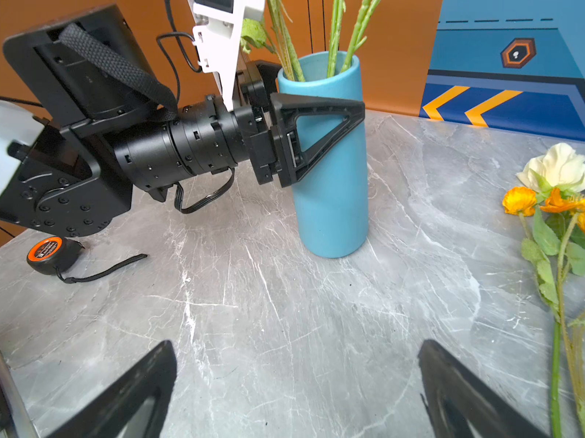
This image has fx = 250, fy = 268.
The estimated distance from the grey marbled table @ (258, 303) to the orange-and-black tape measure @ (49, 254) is 0.344 m.
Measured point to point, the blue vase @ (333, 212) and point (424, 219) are 0.166 m apart.
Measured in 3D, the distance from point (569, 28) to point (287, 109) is 0.497 m.
